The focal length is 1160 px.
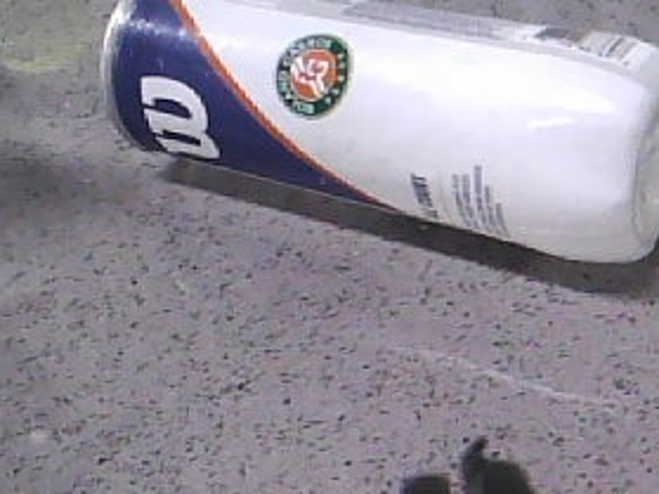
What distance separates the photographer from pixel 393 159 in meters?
0.36

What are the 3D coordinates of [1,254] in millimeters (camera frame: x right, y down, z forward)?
(-122, 3, 450)

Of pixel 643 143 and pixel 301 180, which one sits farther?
pixel 301 180

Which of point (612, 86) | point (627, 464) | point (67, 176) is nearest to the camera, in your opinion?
point (627, 464)

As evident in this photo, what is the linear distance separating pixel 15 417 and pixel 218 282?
0.08m

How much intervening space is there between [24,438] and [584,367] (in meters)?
0.17

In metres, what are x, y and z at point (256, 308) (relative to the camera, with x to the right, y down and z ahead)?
(-0.025, 0.021, 0.398)

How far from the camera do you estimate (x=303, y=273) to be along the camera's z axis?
0.41 metres

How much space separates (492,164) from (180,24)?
132mm

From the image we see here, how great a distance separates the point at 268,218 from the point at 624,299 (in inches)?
5.49

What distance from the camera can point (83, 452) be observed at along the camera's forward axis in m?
0.36

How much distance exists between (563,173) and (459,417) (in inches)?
3.08

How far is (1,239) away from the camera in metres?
0.46

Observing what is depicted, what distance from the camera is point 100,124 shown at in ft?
1.69

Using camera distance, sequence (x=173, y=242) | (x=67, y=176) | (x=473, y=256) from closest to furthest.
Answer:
(x=473, y=256) → (x=173, y=242) → (x=67, y=176)

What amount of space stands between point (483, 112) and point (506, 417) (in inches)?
3.57

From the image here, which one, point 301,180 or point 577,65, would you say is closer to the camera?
point 577,65

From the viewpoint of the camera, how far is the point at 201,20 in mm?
407

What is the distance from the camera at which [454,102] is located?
0.35 meters

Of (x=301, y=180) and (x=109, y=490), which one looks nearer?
(x=109, y=490)

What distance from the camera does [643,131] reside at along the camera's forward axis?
0.34 metres

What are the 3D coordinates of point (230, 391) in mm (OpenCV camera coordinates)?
(-31, 45, 370)

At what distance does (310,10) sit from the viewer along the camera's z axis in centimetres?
39.5
